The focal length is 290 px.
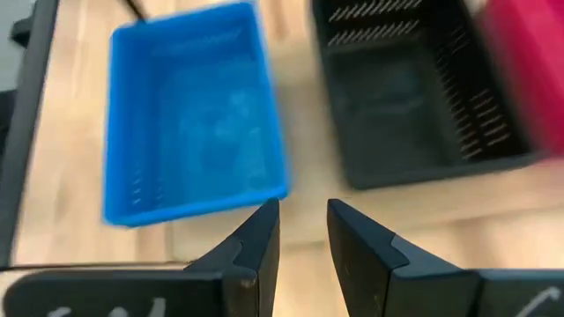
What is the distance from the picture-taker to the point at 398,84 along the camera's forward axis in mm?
244

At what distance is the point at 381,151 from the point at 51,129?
14.68 inches

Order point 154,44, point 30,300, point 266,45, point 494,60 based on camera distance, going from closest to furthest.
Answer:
1. point 30,300
2. point 494,60
3. point 154,44
4. point 266,45

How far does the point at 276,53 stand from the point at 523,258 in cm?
27.6

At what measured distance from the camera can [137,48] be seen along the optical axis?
0.739 ft

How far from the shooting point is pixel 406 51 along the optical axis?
0.251 metres

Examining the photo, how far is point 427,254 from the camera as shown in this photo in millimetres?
64

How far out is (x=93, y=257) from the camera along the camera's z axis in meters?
0.278

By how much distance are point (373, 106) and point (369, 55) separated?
0.165 ft

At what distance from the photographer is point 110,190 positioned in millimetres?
168

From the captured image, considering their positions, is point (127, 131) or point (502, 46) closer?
point (127, 131)

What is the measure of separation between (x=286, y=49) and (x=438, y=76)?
137mm

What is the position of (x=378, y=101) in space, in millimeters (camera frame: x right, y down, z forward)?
(83, -49, 243)

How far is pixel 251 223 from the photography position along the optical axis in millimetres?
82

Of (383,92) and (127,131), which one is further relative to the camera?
(383,92)

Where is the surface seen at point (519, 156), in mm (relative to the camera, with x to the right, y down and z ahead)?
(148, -2, 175)

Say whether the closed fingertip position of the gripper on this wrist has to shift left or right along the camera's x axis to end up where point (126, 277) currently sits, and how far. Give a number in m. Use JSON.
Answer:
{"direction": "left", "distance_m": 0.030}

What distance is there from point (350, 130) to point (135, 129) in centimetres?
16.6

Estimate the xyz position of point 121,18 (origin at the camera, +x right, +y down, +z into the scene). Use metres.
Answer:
(-0.211, -0.188, 0.376)

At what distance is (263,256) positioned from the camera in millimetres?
65

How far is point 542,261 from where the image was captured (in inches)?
8.99

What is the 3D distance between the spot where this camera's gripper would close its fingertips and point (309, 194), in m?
0.121

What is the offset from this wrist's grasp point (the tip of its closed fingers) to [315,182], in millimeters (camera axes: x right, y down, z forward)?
(18, 0, 122)

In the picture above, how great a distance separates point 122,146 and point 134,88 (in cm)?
5.3

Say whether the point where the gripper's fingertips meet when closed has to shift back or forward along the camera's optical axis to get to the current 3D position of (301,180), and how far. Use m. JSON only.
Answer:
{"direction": "forward", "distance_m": 0.124}

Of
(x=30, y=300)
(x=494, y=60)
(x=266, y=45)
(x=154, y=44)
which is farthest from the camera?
(x=266, y=45)

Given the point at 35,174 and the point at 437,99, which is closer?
the point at 437,99
